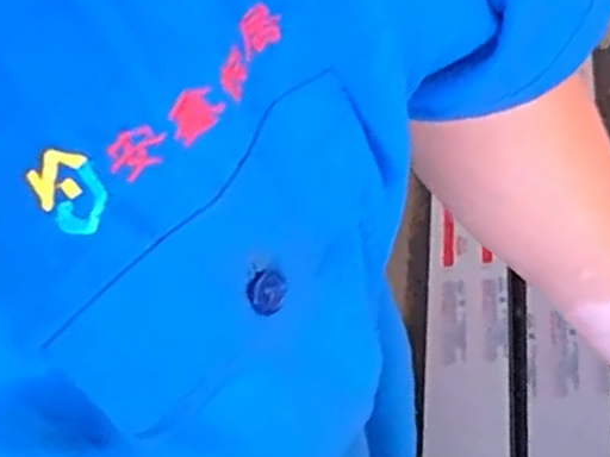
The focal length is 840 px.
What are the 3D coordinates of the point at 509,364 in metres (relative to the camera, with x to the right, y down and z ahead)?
(0.172, 0.115, 0.688)

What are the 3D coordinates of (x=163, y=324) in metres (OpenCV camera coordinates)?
(-0.039, 0.029, 0.266)

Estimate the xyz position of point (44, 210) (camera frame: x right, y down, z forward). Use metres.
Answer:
(-0.061, -0.003, 0.234)

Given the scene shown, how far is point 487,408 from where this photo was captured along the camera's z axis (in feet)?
2.21

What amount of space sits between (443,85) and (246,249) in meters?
0.12

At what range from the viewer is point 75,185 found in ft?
0.78

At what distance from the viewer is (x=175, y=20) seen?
24.0cm

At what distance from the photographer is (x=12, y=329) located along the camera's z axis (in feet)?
0.76

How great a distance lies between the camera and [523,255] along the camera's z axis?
1.534 feet

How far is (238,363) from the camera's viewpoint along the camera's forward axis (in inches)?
11.70

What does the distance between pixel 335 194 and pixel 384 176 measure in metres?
0.03

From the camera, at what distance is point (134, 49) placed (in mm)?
236

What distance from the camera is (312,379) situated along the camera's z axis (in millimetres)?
330

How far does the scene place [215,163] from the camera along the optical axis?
26.3cm
